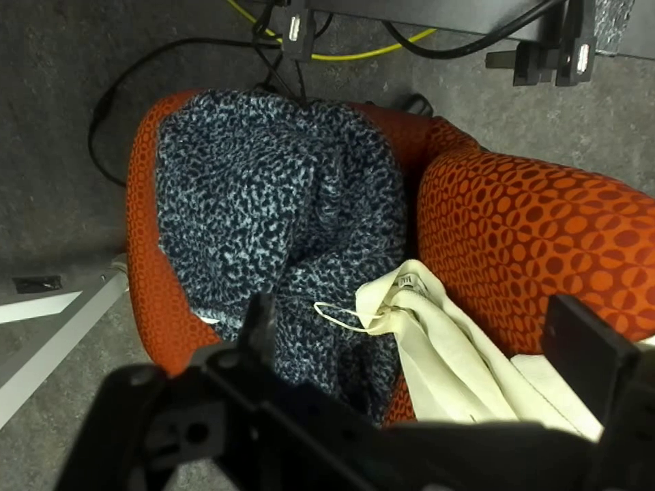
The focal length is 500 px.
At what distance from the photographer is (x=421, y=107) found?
115.9 cm

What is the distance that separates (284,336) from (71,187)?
0.923m

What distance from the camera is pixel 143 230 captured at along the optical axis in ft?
2.575

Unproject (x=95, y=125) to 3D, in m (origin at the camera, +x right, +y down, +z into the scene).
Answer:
(-0.572, -0.295, 1.212)

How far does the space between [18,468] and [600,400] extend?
1.948 m

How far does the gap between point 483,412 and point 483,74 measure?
94.0 centimetres

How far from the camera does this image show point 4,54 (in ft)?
3.807

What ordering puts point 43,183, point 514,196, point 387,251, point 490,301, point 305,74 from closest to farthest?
point 514,196, point 490,301, point 387,251, point 305,74, point 43,183

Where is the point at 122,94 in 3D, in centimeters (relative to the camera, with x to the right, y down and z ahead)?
(-49.4, -36.4, 118.8)

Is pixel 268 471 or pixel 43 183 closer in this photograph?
pixel 268 471

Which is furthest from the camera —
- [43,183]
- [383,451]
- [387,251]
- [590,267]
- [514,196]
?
[43,183]

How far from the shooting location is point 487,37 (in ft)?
1.430

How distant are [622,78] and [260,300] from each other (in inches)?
50.28

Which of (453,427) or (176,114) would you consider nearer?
(453,427)

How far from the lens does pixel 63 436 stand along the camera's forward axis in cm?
155.0

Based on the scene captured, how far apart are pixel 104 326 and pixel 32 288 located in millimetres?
221

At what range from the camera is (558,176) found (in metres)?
0.360

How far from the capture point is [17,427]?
5.068 feet

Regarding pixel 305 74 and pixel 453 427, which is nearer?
pixel 453 427

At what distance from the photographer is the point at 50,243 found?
133.6 centimetres

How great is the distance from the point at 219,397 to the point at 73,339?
1018mm

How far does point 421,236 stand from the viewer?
1.875 feet

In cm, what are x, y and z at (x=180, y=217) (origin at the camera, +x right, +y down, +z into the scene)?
(-18.3, -3.4, 61.5)
